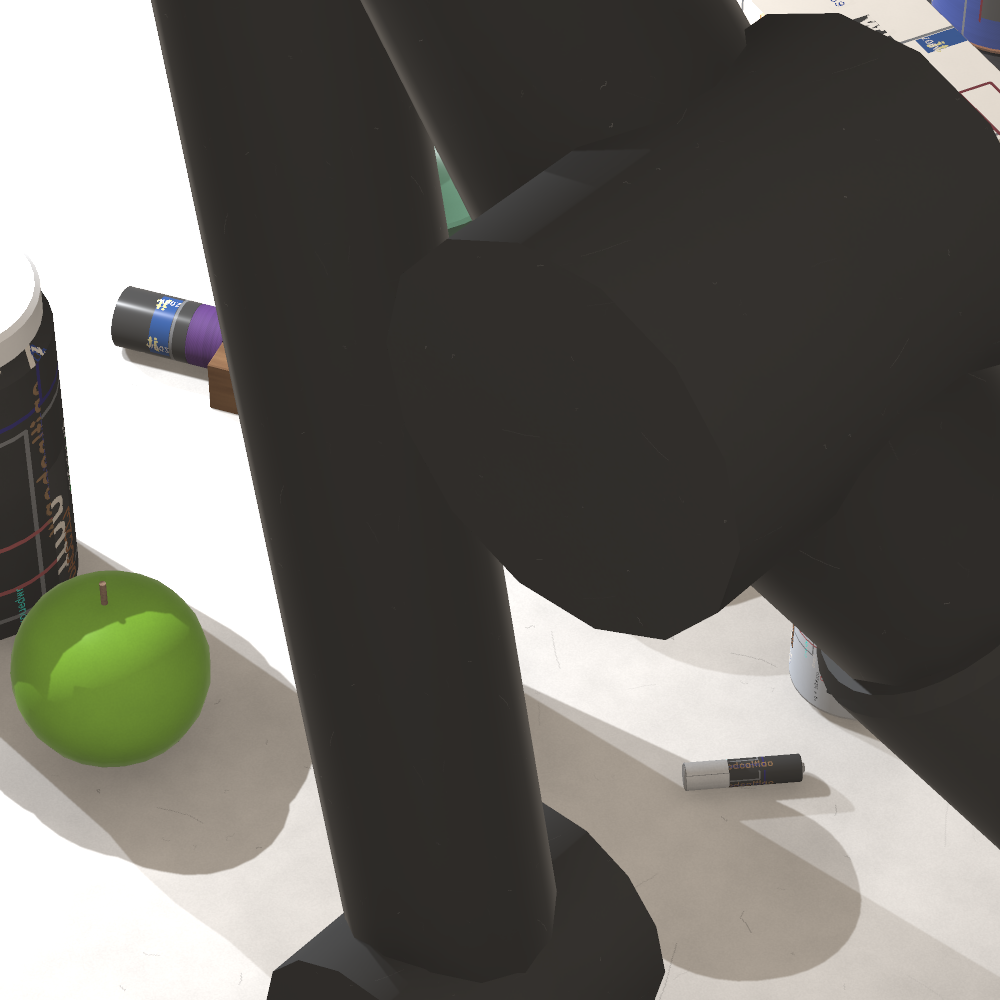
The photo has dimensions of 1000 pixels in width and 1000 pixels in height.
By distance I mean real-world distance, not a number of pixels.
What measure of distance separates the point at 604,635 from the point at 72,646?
21.7cm

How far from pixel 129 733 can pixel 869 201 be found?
756 millimetres

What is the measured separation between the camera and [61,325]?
62.05 inches

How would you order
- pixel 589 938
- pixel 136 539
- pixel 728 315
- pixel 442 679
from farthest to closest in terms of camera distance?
pixel 136 539
pixel 589 938
pixel 442 679
pixel 728 315

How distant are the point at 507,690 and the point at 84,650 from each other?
36.5 cm

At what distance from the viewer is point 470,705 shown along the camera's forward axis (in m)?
1.00

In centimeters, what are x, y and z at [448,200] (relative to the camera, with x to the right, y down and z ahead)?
(-2.3, -13.1, 163.2)

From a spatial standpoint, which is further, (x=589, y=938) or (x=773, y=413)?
(x=589, y=938)

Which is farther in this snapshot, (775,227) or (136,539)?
(136,539)

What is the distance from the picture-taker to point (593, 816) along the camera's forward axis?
137.4 centimetres

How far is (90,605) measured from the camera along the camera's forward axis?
1.36 meters

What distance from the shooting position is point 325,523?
961mm

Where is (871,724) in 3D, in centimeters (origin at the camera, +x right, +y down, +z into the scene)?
(6.9, 4.2, 69.1)

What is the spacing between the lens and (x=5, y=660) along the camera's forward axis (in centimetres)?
143.2

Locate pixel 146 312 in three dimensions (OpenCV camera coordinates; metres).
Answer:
(-0.147, -0.078, 1.545)

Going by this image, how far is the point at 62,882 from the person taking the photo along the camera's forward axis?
1350 mm

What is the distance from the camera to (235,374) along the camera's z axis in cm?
95.0

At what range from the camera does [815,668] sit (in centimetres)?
139.6

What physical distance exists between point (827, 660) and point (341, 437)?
0.869ft

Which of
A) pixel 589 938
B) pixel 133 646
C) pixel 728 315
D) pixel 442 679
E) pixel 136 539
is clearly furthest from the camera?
pixel 136 539

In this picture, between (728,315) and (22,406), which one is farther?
(22,406)

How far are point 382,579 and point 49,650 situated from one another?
0.41m

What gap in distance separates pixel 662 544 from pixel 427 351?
0.06 m
